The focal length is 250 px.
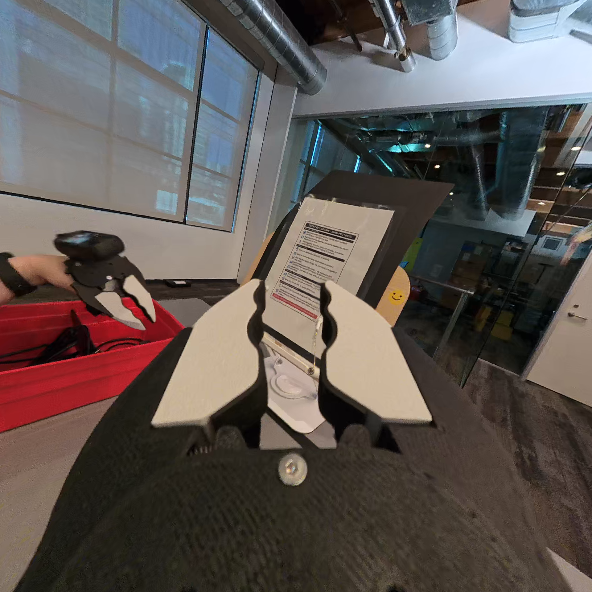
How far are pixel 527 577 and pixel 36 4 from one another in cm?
332.6

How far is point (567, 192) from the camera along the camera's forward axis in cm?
324.9

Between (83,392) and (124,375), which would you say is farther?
(124,375)

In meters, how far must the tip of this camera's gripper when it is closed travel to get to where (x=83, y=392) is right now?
0.441

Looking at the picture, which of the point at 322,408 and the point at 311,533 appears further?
the point at 322,408

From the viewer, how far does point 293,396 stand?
544mm

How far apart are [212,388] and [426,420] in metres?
0.058

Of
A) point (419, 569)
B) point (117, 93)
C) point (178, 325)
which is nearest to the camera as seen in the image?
point (419, 569)

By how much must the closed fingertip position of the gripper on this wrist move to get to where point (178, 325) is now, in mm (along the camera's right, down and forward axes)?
(-247, 69, 379)

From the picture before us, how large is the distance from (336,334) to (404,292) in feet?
1.114

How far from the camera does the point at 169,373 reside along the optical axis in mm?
75

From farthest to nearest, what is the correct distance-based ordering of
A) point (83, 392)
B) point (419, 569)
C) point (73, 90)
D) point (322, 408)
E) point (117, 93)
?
point (117, 93) → point (73, 90) → point (83, 392) → point (322, 408) → point (419, 569)

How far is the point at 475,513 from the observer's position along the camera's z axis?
0.045 meters

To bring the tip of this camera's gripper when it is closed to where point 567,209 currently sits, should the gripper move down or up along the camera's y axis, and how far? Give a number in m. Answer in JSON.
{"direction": "up", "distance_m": 1.113}

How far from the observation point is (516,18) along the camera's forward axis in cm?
174.6

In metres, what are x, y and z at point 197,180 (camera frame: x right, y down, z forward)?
(-1.211, -1.419, 3.045)

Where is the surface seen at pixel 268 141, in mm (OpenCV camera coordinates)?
(-375, -2093, 3375)

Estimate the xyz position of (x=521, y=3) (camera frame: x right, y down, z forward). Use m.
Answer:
(1.500, -1.945, 1.651)

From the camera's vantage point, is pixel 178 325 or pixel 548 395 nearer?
pixel 178 325

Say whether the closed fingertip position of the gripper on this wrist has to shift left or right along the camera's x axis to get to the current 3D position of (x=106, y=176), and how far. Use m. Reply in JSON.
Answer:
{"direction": "left", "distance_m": 1.818}

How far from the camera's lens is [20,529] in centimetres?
25.5

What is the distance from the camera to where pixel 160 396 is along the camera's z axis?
69 millimetres

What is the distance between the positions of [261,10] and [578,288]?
420.3 cm

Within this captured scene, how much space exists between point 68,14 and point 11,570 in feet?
10.725

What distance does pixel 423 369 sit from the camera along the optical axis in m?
0.077

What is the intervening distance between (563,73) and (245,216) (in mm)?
3294

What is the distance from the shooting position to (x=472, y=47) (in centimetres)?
207.7
